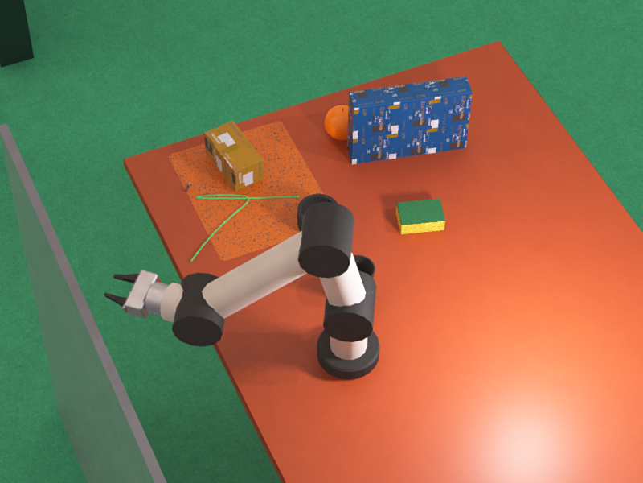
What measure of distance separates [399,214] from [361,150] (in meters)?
0.20

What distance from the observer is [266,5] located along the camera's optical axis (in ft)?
17.56

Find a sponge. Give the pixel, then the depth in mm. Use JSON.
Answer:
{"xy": [420, 216], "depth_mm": 3521}

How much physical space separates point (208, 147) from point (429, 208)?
0.53 m

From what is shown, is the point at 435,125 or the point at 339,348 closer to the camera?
the point at 339,348

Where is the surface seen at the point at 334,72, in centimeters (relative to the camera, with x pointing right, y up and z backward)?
(4.3, 54.9, -515.4)

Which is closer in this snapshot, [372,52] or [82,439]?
[82,439]

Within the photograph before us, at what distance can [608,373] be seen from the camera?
10.833 feet

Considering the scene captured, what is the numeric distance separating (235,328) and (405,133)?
623mm

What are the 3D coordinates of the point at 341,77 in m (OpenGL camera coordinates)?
(0.066, 0.529, -5.138)

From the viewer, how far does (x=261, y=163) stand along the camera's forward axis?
3.59 meters

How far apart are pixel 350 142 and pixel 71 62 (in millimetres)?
1795

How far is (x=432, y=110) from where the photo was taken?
358.0cm

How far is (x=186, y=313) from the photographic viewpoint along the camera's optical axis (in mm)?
3077

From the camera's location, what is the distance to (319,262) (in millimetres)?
3010

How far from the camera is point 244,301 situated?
3080mm

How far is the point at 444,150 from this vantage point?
3692 millimetres

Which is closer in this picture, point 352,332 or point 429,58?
point 352,332
